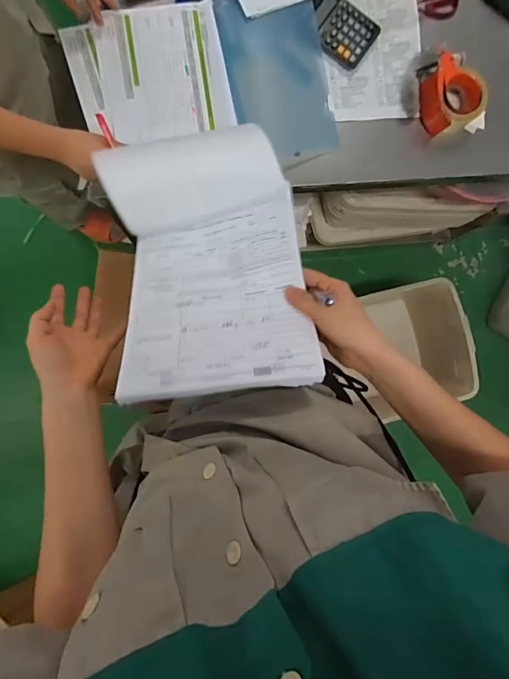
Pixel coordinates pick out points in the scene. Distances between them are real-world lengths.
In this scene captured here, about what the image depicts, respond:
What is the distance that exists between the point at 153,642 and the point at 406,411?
31.2 cm

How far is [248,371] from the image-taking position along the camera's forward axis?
40.6cm

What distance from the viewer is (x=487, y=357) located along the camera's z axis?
5.782ft

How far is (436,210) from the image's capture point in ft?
4.168

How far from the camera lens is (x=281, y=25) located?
804mm

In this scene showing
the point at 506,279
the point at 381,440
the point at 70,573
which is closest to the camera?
the point at 70,573

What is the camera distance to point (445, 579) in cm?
21.4

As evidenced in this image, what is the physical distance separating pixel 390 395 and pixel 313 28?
786mm

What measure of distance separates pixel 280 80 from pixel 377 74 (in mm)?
212

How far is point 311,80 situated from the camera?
81.6cm

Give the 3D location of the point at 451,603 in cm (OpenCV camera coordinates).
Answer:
(10.1, 13.5, 20.6)

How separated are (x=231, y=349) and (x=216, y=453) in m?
0.110

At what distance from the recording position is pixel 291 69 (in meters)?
0.816

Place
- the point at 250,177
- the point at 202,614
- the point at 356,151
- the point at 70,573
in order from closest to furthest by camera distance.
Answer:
the point at 202,614 → the point at 70,573 → the point at 250,177 → the point at 356,151

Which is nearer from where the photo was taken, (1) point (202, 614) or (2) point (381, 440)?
(1) point (202, 614)

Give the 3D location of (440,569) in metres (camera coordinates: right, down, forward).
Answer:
(0.101, 0.125, 0.218)

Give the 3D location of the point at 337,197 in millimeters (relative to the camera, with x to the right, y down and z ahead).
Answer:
(234, -398, 1128)

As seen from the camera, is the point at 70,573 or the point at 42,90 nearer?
the point at 70,573

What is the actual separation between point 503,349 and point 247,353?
66.35 inches

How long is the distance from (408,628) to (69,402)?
37.5 centimetres

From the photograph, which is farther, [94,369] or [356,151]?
[356,151]

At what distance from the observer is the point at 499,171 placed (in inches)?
45.53

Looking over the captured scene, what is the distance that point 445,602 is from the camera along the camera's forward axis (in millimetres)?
206
